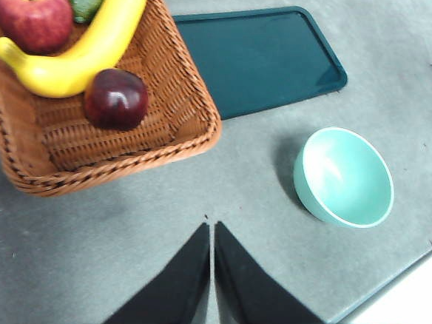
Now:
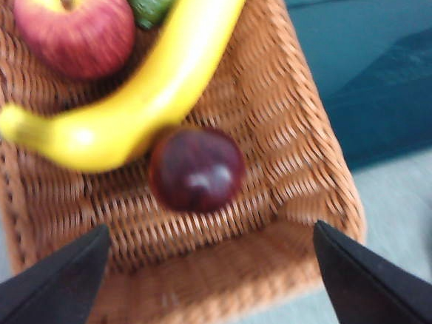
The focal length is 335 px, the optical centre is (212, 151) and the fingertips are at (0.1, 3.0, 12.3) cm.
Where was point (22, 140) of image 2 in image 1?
[8, 60]
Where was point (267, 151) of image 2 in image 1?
[165, 99]
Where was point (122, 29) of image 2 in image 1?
[66, 15]
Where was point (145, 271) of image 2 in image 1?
[83, 167]
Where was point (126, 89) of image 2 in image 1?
[69, 51]
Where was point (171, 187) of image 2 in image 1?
[101, 99]
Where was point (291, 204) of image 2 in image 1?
[181, 127]
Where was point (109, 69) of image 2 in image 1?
[56, 41]
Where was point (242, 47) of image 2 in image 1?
[144, 38]
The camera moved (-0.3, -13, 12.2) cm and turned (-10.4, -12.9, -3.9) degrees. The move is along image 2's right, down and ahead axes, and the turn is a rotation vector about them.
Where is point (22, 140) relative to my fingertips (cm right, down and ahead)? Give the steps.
Match in image 1: (8, 60)
Lens distortion: small
Without the rotation = (8, 60) rotated by (10.4, 12.9, 3.9) degrees = (99, -7)
Parallax in y = -7 - 140 = -147 px
Pixels from centre = -7 - 151 = -158 px
Depth = (focal length * move down - pixels from centre * move ahead) / parallax = (335 * (-13) - (-158) * 12.2) / (-147) = (-4355 - (-1927.6)) / (-147) = -2427.4 / (-147) = 16.5 cm
Right of the camera = (x - centre x) * depth / focal length = (22 - 212) * 16.5 / 335 = -9.4 cm
Down from the camera = (y - centre y) * depth / focal length = (140 - 151) * 16.5 / 335 = -0.5 cm
Offset = (right, down, depth) - fingertips = (-9.4, -0.5, 16.5) - (0.1, 3.0, 12.3) = (-9.5, -3.5, 4.2) cm
Between the fingers? no
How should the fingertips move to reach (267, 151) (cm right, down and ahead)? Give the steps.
Match in image 1: (165, 99)
Lens distortion: small
Without the rotation = (165, 99) rotated by (10.4, 12.9, 3.9) degrees = (246, 34)
Parallax in y = 34 - 151 = -117 px
Pixels from centre = 34 - 151 = -117 px
Depth = (focal length * move down - pixels from centre * move ahead) / parallax = (335 * (-13) - (-117) * 12.2) / (-117) = (-4355 - (-1427.4)) / (-117) = -2927.6 / (-117) = 25.0 cm
Right of the camera = (x - centre x) * depth / focal length = (267 - 212) * 25.0 / 335 = 4.1 cm
Down from the camera = (y - centre y) * depth / focal length = (151 - 151) * 25.0 / 335 = 0.0 cm
Offset = (right, down, depth) - fingertips = (4.1, 0.0, 25.0) - (0.1, 3.0, 12.3) = (4.0, -3.0, 12.7) cm
Between the fingers? no
